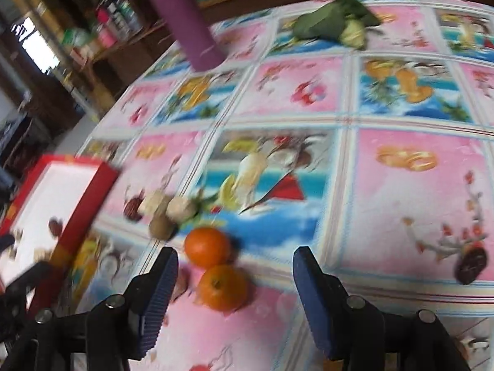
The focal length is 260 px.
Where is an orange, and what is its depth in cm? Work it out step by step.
Position in the image: (206, 243)
Endpoints: (184, 247), (230, 247)
Apparent size = 230 − 184 = 46 px
True size ≈ 3.3 cm
Distance from the camera = focal length × true size ÷ apparent size = 260 × 3.3 ÷ 46 = 18.7 cm
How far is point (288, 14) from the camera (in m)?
0.396
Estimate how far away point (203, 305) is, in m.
0.173
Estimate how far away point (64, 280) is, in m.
0.247
